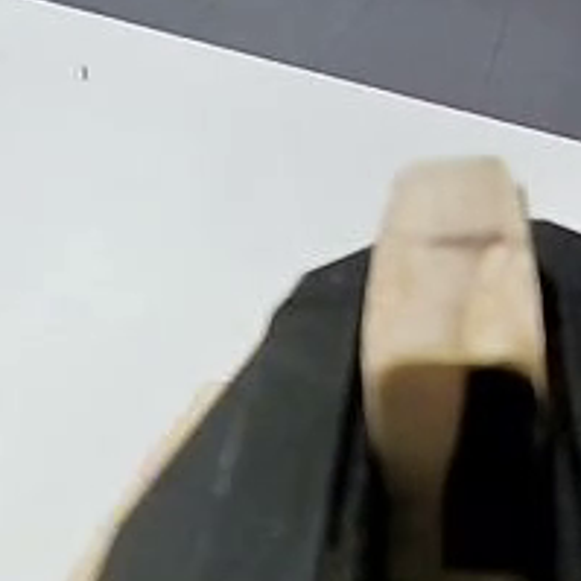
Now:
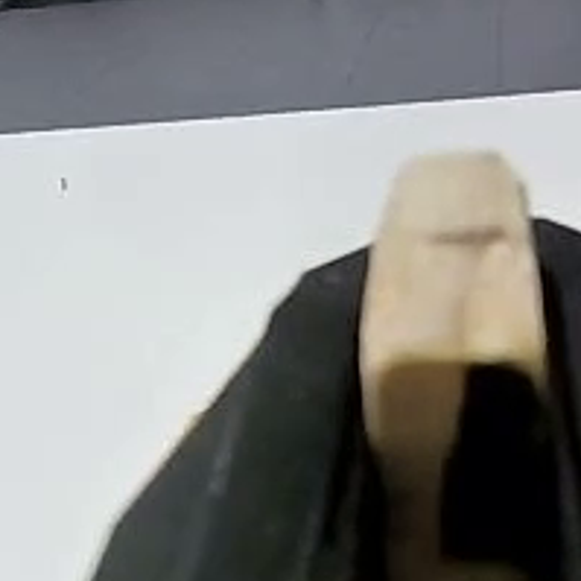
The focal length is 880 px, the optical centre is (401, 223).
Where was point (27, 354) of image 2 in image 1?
[26, 252]
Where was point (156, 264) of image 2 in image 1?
[175, 197]
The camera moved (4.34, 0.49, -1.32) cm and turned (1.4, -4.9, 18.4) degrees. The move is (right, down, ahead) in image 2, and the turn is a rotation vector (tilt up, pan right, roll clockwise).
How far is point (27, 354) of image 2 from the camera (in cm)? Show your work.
In image 1: (26, 252)
Lens distortion: small
Corrected for the turn = (26, 252) rotated by (-1.4, 4.9, -18.4) degrees = (140, 374)
Disparity in x = 140 - 27 = 113 px
Pixels from centre = 140 - 401 = -261 px
Depth = (focal length * move right - pixels from centre * move ahead) / disparity = (880 * 4.34 - (-261) * (-1.32)) / 113 = (3819.2 - 344.52) / 113 = 3474.68 / 113 = 30.7 cm
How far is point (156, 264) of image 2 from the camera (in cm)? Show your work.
In image 1: (175, 197)
Lens distortion: small
Corrected for the turn = (175, 197) rotated by (-1.4, 4.9, -18.4) degrees = (259, 278)
Disparity in x = 259 - 156 = 103 px
Pixels from centre = 259 - 401 = -142 px
Depth = (focal length * move right - pixels from centre * move ahead) / disparity = (880 * 4.34 - (-142) * (-1.32)) / 103 = (3819.2 - 187.44) / 103 = 3631.76 / 103 = 35.3 cm
